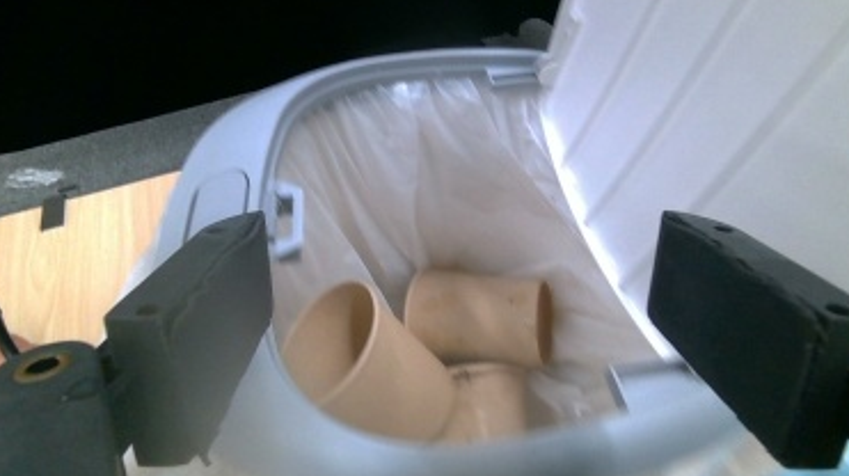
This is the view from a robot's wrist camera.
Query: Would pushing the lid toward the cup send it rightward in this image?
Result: no
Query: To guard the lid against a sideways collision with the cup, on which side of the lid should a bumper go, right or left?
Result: left
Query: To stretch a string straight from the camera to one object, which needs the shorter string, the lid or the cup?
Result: the lid
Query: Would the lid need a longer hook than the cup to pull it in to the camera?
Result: no
